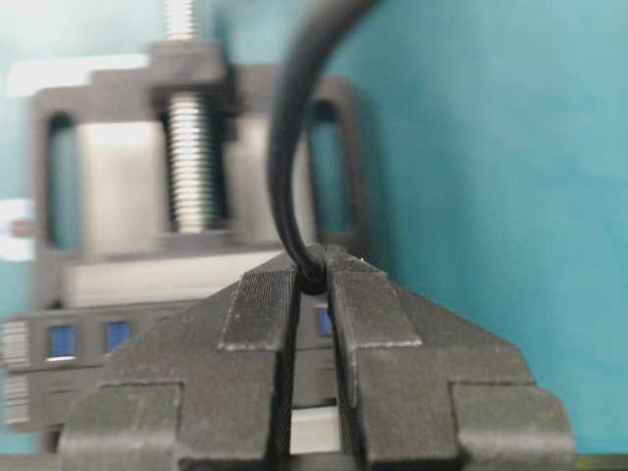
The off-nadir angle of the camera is 12°.
